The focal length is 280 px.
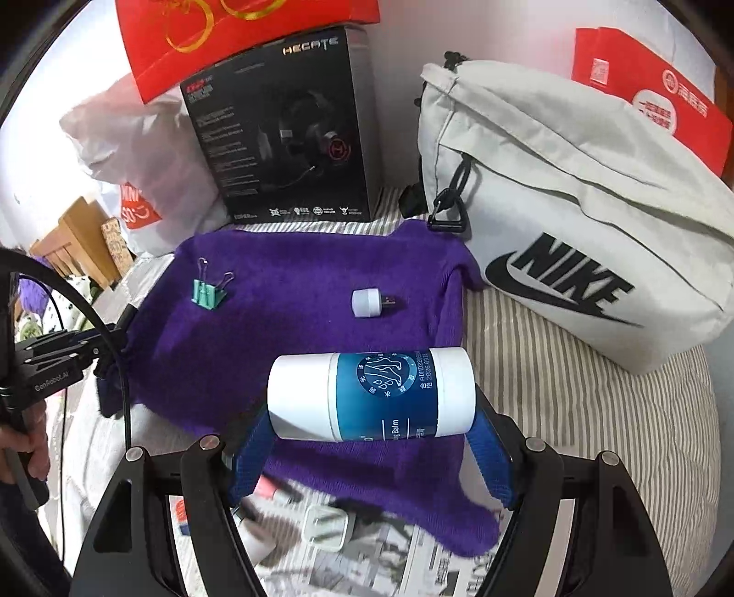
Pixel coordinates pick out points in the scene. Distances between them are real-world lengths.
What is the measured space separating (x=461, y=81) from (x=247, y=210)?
0.310 meters

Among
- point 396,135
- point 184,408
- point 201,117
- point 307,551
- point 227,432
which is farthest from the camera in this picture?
point 396,135

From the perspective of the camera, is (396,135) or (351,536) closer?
(351,536)

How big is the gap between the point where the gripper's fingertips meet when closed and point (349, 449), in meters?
0.077

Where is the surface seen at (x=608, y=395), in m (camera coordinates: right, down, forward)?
(0.203, 0.072, 0.173)

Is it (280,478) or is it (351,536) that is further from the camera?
(280,478)

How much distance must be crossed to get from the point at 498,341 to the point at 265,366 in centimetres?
19.7

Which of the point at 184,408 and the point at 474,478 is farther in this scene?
the point at 184,408

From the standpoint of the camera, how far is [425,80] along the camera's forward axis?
0.161m

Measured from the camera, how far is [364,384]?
0.093m

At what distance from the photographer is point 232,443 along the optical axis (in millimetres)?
71

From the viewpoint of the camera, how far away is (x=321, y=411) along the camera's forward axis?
0.091 metres

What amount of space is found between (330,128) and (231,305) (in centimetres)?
20.9

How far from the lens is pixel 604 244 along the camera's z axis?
0.140 meters

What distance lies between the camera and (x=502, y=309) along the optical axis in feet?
0.784

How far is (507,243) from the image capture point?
0.627 feet

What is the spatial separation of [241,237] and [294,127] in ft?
0.446

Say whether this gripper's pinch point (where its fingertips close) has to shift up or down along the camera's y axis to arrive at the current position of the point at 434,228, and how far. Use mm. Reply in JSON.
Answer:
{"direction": "up", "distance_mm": 103}

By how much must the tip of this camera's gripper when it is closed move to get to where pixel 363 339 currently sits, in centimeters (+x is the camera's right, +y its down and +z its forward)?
(-0.9, -1.5, 10.0)

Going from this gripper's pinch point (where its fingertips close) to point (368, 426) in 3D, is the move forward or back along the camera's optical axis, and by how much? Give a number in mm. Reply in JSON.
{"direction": "back", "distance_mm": 38}

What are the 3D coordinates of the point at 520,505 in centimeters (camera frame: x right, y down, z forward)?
(3.6, 4.7, 5.0)

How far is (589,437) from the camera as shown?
0.515 feet

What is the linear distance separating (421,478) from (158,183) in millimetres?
402

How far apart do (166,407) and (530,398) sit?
0.317 meters

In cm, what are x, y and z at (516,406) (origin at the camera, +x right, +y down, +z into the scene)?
(10.9, 7.1, 18.5)

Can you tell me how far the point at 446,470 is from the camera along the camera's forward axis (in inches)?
5.34

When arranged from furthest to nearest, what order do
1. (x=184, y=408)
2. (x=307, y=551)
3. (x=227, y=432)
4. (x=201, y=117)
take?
(x=201, y=117) > (x=184, y=408) > (x=307, y=551) > (x=227, y=432)
